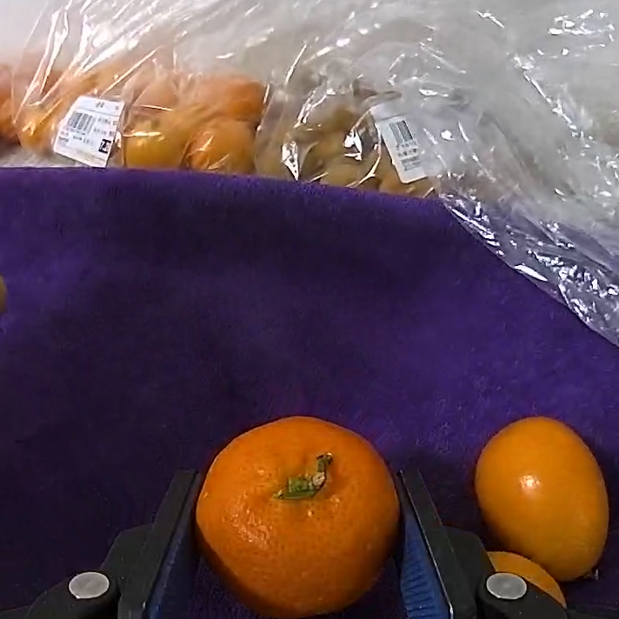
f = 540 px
Question: How wide is the mandarin @ <298, 513> from the gripper's point of view? Use millimetres. A rough figure will do. Format: JSON
Answer: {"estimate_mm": 39}

